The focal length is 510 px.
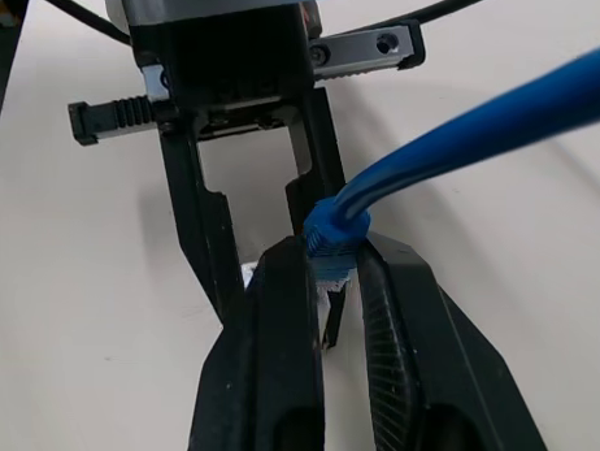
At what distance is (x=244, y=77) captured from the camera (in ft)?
0.42

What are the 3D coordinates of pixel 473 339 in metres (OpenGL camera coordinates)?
(0.023, -0.015, -0.069)

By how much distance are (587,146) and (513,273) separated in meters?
0.07

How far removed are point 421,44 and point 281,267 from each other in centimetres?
9.3

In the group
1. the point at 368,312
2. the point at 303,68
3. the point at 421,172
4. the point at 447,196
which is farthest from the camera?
the point at 447,196

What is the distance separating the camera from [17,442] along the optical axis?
0.15 meters

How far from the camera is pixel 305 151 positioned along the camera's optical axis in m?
0.15

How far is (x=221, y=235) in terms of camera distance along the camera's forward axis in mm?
139

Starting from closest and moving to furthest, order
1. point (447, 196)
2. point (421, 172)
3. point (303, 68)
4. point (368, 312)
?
point (421, 172), point (368, 312), point (303, 68), point (447, 196)

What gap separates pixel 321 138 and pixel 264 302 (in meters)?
0.08

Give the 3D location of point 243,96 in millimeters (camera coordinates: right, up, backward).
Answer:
(-14, 32, -127)

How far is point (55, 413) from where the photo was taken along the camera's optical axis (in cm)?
15.1

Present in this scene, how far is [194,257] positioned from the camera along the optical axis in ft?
0.46

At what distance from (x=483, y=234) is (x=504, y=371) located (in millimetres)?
123

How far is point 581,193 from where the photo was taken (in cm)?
19.0

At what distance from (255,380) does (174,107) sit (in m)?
0.09

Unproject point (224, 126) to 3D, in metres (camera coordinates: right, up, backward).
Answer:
(-0.023, 0.030, -0.155)

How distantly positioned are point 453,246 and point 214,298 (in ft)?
0.28

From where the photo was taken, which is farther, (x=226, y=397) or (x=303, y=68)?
(x=303, y=68)

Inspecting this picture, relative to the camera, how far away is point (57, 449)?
14.4cm

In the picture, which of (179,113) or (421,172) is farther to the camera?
(179,113)

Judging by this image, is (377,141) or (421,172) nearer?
(421,172)

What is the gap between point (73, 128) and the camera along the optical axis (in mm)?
146
